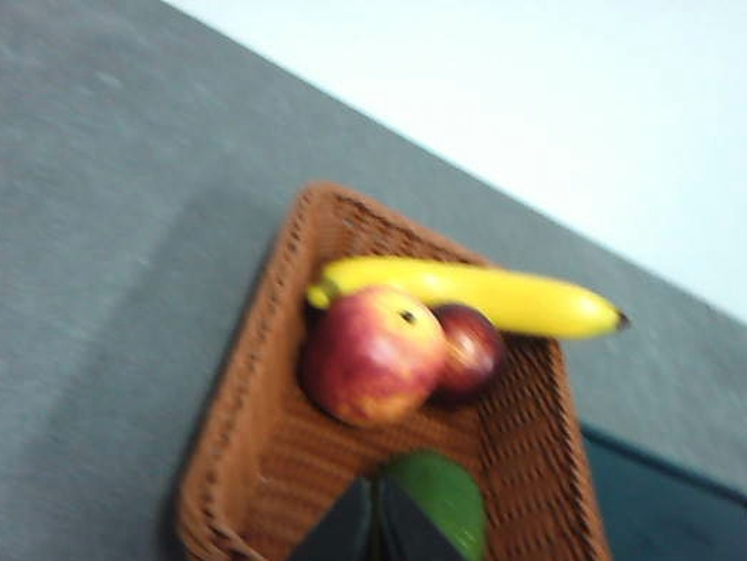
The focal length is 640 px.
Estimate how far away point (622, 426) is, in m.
0.51
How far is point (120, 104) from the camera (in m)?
0.47
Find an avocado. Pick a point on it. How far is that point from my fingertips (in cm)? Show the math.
Where the fingertips would meet: at (380, 496), depth: about 12.3 cm
Avocado: at (445, 504), depth: about 27.2 cm
Forward = object depth - fingertip depth = 27.2 - 12.3 = 14.9 cm
Right of the fingertips: about 2.8 cm
Down from the fingertips: about 3.9 cm
Distance = sqrt(forward^2 + right^2 + down^2) = sqrt(14.9^2 + 2.8^2 + 3.9^2) = 15.7 cm
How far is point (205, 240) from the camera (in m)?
0.41
